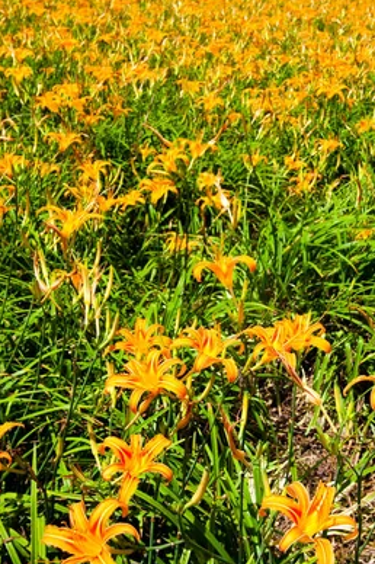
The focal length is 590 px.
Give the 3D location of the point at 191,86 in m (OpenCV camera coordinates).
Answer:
(0.02, -1.16, 3.40)

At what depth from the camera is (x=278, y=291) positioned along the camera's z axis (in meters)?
2.09

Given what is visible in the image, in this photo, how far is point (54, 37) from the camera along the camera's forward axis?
14.6 feet

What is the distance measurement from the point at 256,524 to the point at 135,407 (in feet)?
1.59

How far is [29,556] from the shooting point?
4.16 ft

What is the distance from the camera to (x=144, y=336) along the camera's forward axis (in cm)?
124

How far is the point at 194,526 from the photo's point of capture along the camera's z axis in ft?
4.26

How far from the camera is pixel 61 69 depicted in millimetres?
3953

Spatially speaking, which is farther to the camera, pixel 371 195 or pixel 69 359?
pixel 371 195

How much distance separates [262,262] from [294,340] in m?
1.03

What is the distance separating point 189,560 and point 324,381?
76cm

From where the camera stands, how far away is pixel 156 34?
4412 mm

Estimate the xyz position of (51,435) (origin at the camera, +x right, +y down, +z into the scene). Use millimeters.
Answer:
(-342, 386, 1559)

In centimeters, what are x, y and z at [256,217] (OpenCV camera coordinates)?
(32, -30, 268)

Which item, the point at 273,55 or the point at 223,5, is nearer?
the point at 273,55

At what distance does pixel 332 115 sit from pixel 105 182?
5.45ft

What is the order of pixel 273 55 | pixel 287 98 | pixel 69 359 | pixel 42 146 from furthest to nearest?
pixel 273 55 > pixel 287 98 > pixel 42 146 > pixel 69 359

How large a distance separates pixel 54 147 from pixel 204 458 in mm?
1900

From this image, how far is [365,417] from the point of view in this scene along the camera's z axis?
6.12ft

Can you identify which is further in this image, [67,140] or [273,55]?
[273,55]

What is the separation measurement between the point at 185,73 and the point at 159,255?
2217 millimetres

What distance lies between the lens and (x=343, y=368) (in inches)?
77.9

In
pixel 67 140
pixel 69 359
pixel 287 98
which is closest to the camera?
pixel 69 359
